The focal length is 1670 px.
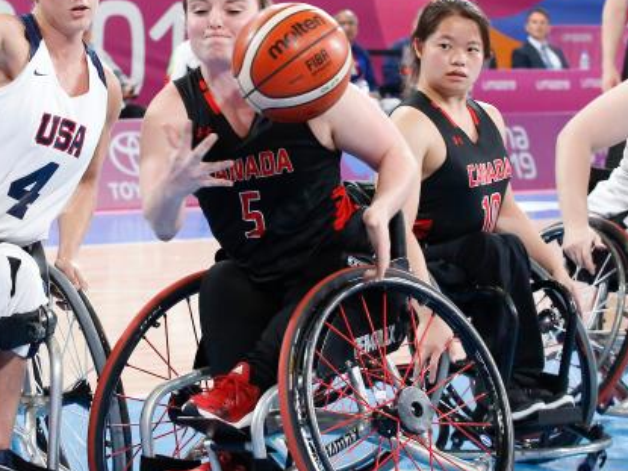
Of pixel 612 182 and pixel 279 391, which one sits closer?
pixel 279 391

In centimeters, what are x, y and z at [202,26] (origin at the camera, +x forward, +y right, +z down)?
(402, -27, -50)

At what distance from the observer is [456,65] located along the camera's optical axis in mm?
4759

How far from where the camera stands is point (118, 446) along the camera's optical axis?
4.11 m

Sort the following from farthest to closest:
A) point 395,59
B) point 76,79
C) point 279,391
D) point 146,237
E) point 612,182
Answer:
1. point 395,59
2. point 146,237
3. point 612,182
4. point 76,79
5. point 279,391

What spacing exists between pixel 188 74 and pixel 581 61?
12255 mm

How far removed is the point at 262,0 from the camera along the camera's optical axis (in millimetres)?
4098

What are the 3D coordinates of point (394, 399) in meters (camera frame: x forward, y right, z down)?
(3.89, 0.19, 0.38)

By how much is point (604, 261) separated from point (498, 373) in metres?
1.30

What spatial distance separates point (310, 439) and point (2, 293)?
881mm

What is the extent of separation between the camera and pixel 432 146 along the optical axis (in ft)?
15.5

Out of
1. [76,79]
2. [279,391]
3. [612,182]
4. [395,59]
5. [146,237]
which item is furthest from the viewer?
[395,59]

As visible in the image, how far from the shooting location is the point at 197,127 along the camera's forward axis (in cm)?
399

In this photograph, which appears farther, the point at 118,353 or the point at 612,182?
the point at 612,182

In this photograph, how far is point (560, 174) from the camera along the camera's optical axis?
501 cm

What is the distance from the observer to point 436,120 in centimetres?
478

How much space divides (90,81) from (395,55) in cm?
1096

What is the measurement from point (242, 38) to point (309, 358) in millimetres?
730

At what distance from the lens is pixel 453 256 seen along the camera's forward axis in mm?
4580

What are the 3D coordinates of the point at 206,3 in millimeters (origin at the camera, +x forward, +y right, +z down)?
(4020, -258, -556)

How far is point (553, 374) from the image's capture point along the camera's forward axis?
462cm

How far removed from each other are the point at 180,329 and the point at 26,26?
3.33m

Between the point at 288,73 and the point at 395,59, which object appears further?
the point at 395,59
